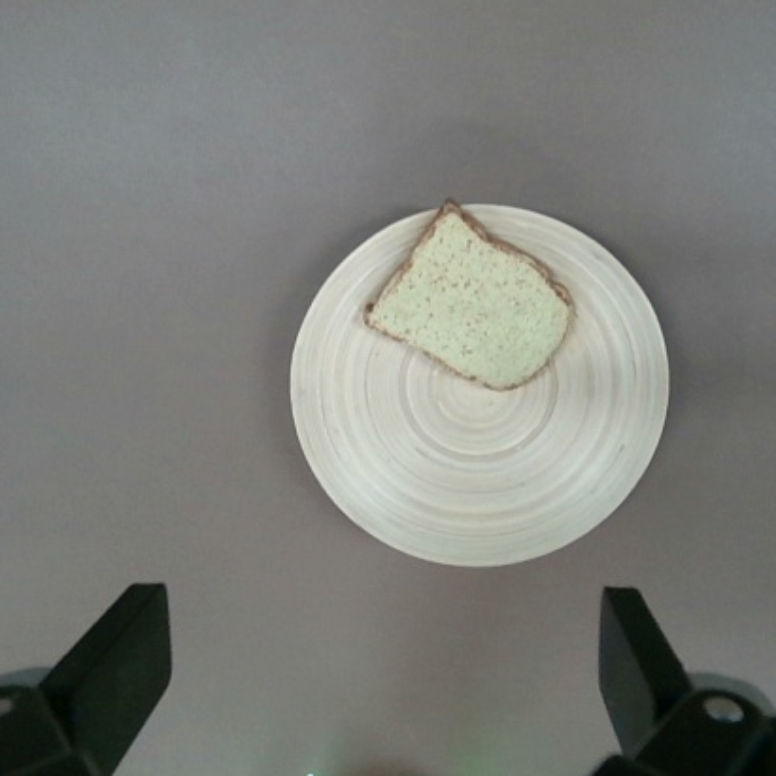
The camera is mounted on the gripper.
lateral correction for the toast: right
vertical error from the tool axis to the toast, wrist view (inches): 3 up
remaining stroke from the gripper tips to the toast (inches): 16
